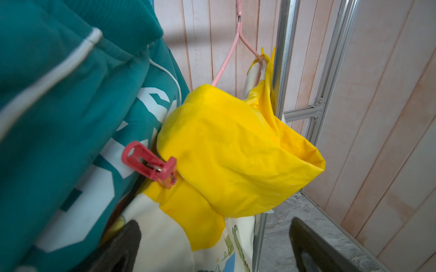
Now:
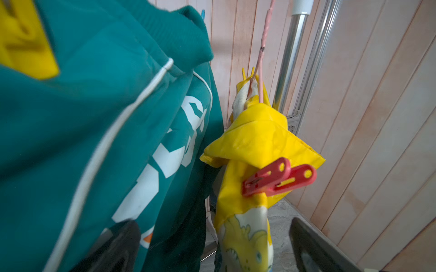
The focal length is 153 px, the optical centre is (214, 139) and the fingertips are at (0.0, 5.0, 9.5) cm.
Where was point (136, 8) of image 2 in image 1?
out of view
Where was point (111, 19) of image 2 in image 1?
out of view
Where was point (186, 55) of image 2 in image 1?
[119, 25]
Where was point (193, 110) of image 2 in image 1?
[155, 100]
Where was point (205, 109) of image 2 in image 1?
[174, 100]
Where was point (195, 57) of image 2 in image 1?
[135, 29]
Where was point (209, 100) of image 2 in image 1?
[177, 90]
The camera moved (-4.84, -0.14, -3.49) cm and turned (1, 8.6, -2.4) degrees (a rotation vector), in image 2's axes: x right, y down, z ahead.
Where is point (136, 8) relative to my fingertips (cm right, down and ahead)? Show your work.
Same point in image 1: out of view, so can't triangulate
Depth ≈ 8.5 cm
Right of the camera ≈ -4.3 cm
Down from the camera ≈ -6.8 cm
Offset = (right, down, depth) - fingertips = (-4.3, -6.8, 8.5) - (0.0, 5.0, 9.5) = (-4.3, -11.8, -1.0) cm
Between the fingers? no
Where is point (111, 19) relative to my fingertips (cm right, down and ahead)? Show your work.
Same point in image 1: out of view, so can't triangulate
Depth ≈ 7.6 cm
Right of the camera ≈ -5.1 cm
Down from the camera ≈ -5.6 cm
Offset = (right, down, depth) - fingertips = (-5.1, -5.6, 7.6) - (0.0, 5.0, 9.5) = (-5.1, -10.6, -1.9) cm
Between the fingers? no
